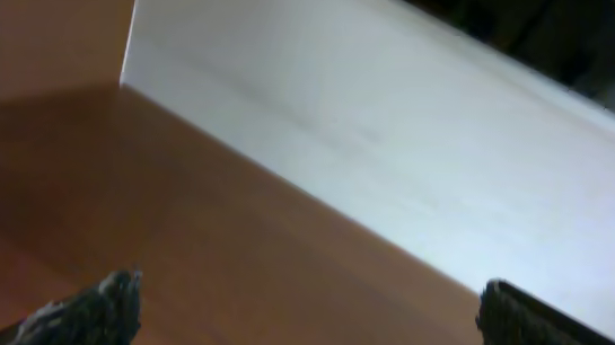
> Give me the direct distance from the surface at (9, 115) to the surface at (351, 12).
55.6 cm
> From the camera, how far is the surface at (9, 115)?
55.0 cm
> The surface at (42, 248) vs the surface at (501, 179), which is nearer the lens?
The surface at (42, 248)
> How far are the surface at (42, 248) and the surface at (217, 132) from each other?
41.5 cm
